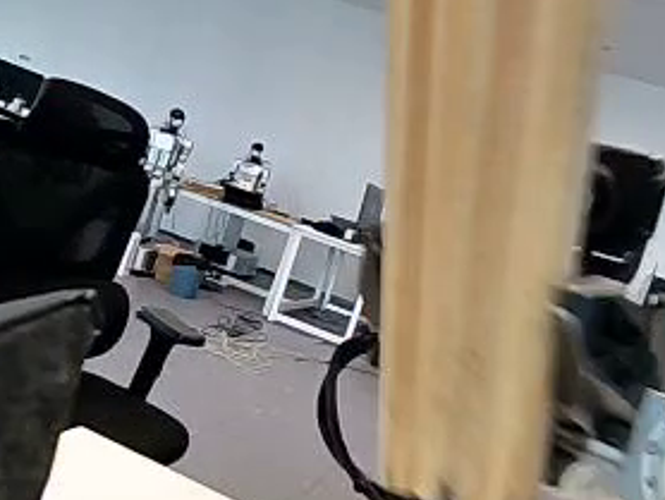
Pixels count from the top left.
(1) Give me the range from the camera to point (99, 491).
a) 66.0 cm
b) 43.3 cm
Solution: a)
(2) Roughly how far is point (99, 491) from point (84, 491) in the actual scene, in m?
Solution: 0.013 m
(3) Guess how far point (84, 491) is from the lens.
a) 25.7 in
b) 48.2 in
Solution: a)
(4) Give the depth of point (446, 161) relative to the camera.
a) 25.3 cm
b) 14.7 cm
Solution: b)
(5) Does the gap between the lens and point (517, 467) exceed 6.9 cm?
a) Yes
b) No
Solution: a)
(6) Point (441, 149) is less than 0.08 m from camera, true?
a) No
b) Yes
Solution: a)
